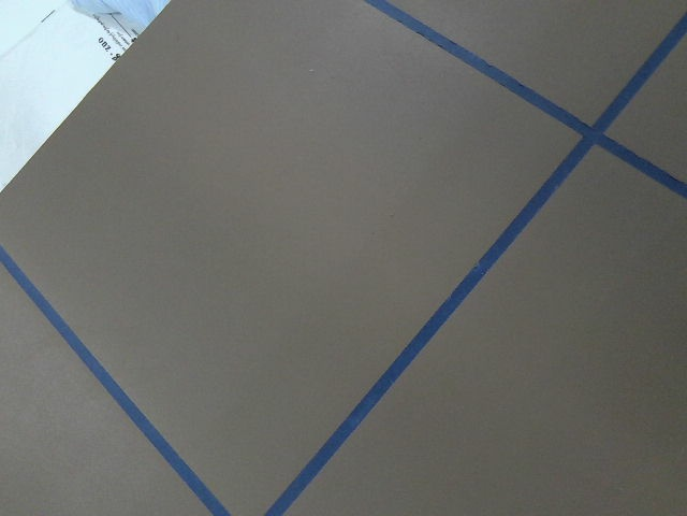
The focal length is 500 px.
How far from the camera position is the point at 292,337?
39.1cm

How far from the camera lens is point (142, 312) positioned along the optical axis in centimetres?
42.1

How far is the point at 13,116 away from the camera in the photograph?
608 millimetres

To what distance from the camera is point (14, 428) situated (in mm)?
424

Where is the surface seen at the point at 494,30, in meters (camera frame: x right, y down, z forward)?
(0.123, -0.189, 0.410)

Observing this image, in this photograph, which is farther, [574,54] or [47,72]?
[47,72]

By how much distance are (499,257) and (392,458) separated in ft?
0.54

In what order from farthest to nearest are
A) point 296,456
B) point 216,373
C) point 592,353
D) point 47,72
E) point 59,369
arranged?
point 47,72 → point 59,369 → point 216,373 → point 296,456 → point 592,353

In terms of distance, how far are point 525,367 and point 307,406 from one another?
0.16 meters

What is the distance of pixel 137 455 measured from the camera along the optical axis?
397 mm

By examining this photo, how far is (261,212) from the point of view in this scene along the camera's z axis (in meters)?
0.42

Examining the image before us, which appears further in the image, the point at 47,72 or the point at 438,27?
the point at 47,72

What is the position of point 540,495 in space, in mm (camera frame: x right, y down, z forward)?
(131, 156, 332)

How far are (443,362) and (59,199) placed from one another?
0.37 m

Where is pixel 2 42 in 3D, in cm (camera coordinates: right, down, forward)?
(-43.2, -27.7, 62.7)

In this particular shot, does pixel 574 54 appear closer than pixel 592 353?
No

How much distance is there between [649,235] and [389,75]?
0.24 metres

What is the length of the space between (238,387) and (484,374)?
18.7 cm

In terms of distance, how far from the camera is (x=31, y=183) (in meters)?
0.47

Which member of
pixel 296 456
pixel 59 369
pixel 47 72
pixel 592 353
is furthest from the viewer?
pixel 47 72

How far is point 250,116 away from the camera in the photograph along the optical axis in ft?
1.44

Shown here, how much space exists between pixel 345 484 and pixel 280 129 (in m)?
0.29

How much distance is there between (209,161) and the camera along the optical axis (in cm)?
43.7
